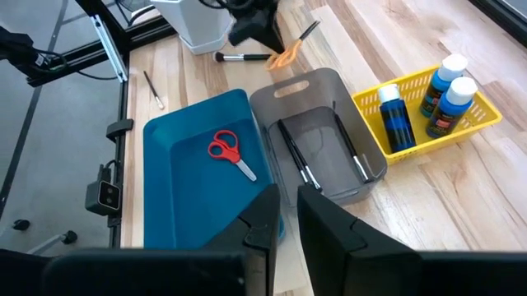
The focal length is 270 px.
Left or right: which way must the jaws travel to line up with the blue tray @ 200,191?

left

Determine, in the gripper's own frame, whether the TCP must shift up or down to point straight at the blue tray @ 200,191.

down

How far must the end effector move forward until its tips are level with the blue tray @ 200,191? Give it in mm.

296 mm

